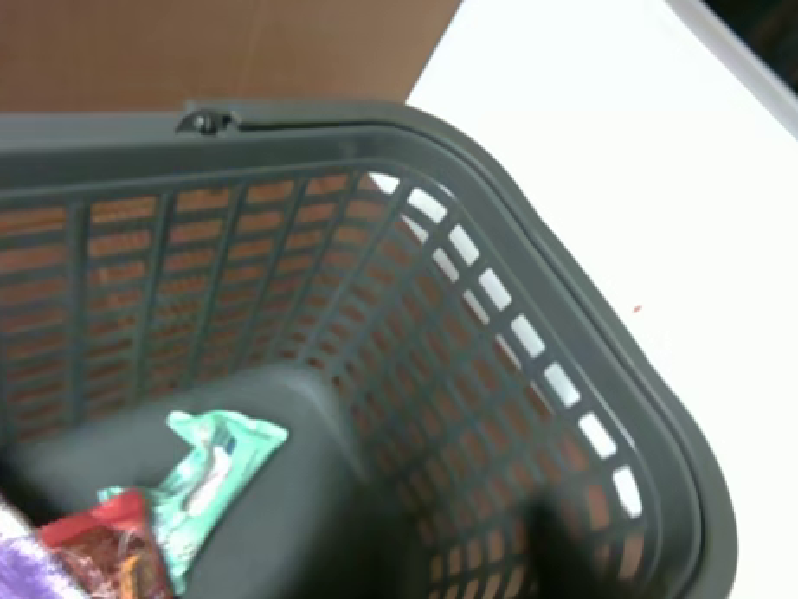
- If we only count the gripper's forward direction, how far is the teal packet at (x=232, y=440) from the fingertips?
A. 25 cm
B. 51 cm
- A
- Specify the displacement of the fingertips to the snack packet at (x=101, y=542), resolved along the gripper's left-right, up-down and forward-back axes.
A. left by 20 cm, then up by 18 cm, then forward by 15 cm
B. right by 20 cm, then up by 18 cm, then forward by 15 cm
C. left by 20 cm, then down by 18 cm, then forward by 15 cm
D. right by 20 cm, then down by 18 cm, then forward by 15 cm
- C
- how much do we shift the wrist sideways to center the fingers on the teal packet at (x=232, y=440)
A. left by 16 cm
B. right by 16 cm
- A
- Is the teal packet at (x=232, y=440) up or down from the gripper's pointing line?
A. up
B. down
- B
